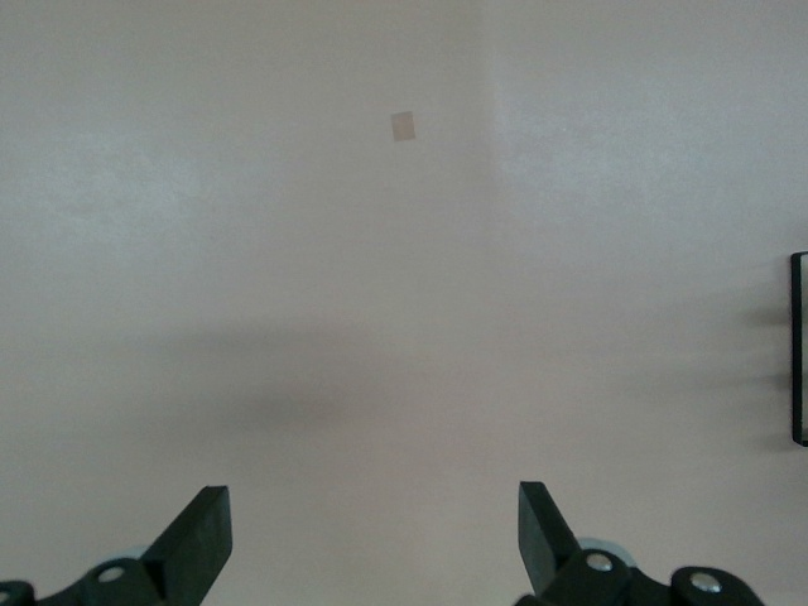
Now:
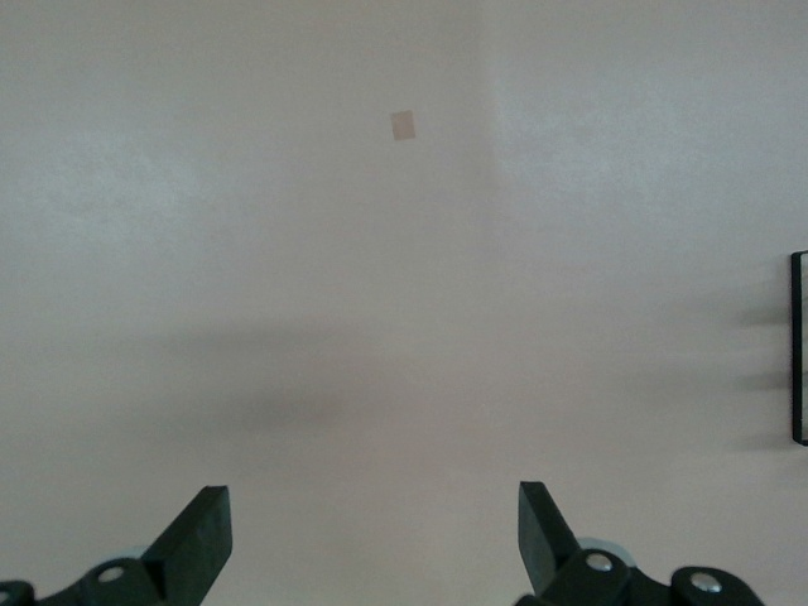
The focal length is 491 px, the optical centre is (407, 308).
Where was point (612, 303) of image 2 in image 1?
[613, 304]
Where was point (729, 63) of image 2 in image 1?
[729, 64]
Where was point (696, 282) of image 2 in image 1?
[696, 282]
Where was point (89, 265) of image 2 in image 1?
[89, 266]
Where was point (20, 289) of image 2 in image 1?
[21, 290]
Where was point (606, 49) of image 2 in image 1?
[607, 50]
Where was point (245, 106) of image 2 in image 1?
[245, 107]
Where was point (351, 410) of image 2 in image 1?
[351, 411]
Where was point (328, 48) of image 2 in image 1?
[329, 49]
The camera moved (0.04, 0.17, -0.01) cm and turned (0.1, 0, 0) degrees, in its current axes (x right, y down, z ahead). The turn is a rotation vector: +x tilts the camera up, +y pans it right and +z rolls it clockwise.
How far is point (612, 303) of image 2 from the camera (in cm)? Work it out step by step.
Same point in image 1: (613, 304)
Lens distortion: small
Without the rotation = (613, 304) rotated by (-0.1, 0, 0) degrees = (613, 305)
Parallax in y = 305 - 303 = 2 px, too small to triangulate
Depth by eye ≈ 55.6 cm
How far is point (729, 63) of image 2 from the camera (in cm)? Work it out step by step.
Same point in image 1: (729, 64)
Lens distortion: small
Without the rotation = (729, 64) rotated by (-0.1, 0, 0) degrees = (729, 65)
Parallax in y = 65 - 63 = 2 px, too small to triangulate
Depth by eye ≈ 51.3 cm
